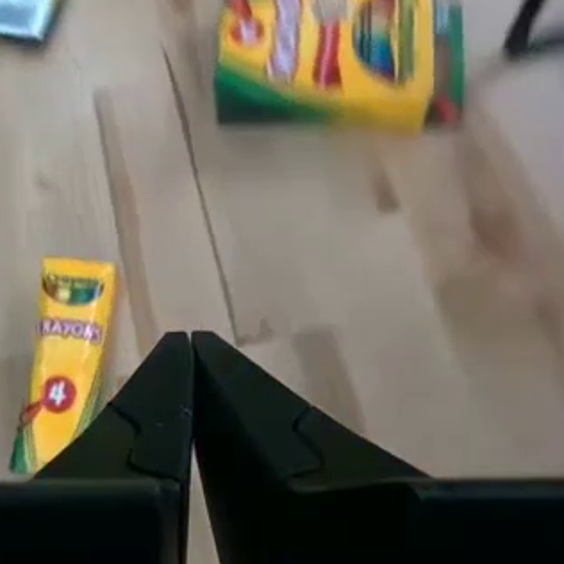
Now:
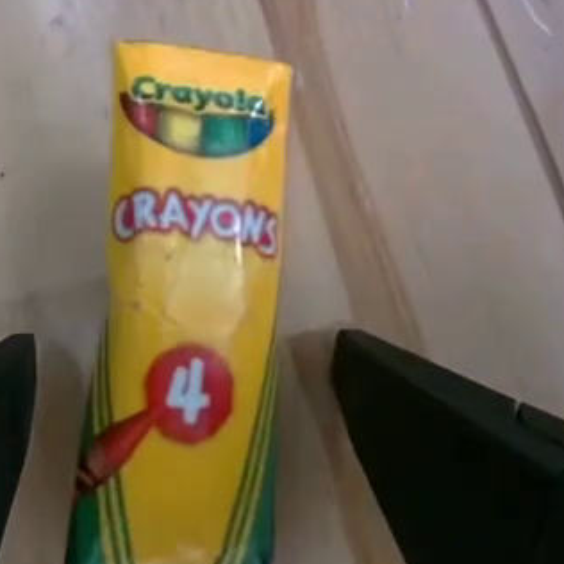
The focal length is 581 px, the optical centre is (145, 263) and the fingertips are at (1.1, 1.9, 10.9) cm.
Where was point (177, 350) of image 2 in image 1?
[55, 378]
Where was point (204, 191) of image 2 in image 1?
[69, 317]
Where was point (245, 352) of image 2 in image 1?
[82, 379]
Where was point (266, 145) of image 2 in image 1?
[98, 299]
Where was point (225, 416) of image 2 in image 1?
[72, 402]
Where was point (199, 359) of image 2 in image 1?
[63, 381]
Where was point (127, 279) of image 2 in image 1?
[39, 351]
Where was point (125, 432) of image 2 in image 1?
[33, 408]
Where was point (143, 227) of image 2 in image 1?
[45, 332]
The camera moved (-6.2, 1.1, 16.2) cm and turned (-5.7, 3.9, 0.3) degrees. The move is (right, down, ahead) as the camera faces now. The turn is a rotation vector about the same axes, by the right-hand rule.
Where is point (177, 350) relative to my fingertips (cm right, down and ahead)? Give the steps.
Match in image 1: (55, 378)
Lens distortion: small
Corrected for the turn = (55, 378) rotated by (5.7, -3.9, -0.3) degrees = (16, 321)
Disparity in x = 16 - 177 = -161 px
Pixels from centre = 16 - 145 = -129 px
Depth = (focal length * move right - pixels from centre * move ahead) / disparity = (581 * (-6.2) - (-129) * 16.2) / (-161) = (-3602.2 - (-2089.8)) / (-161) = -1512.4 / (-161) = 9.4 cm
Right of the camera = (x - centre x) * depth / focal length = (177 - 145) * 9.4 / 581 = 0.5 cm
Down from the camera = (y - centre y) * depth / focal length = (350 - 263) * 9.4 / 581 = 1.4 cm
Offset = (right, down, depth) - fingertips = (0.5, 1.4, 9.4) - (1.1, 1.9, 10.9) = (-0.6, -0.5, -1.5) cm
Would the fingertips close on that exact spot? yes
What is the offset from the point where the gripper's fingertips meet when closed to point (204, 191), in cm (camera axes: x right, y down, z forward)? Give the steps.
Match in image 1: (69, 317)
Lens distortion: small
Corrected for the turn = (69, 317) rotated by (5.7, -3.9, -0.3) degrees = (29, 260)
Disparity in x = 29 - 204 = -175 px
Pixels from centre = 29 - 145 = -116 px
Depth = (focal length * move right - pixels from centre * move ahead) / disparity = (581 * (-6.2) - (-116) * 16.2) / (-175) = (-3602.2 - (-1879.2)) / (-175) = -1723 / (-175) = 9.8 cm
Right of the camera = (x - centre x) * depth / focal length = (204 - 145) * 9.8 / 581 = 1.0 cm
Down from the camera = (y - centre y) * depth / focal length = (191 - 263) * 9.8 / 581 = -1.2 cm
Offset = (right, down, depth) - fingertips = (1.0, -1.2, 9.8) - (1.1, 1.9, 10.9) = (-0.1, -3.1, -1.1) cm
Would the fingertips close on that exact spot? no
